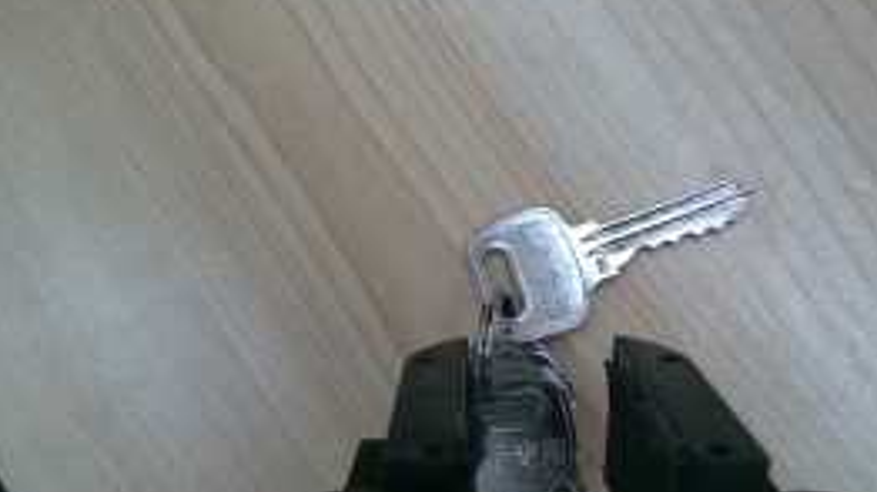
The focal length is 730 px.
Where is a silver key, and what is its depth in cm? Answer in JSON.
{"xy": [564, 259], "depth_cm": 13.5}
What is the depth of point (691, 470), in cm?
7.4
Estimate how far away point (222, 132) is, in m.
0.145
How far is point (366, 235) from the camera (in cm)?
14.1
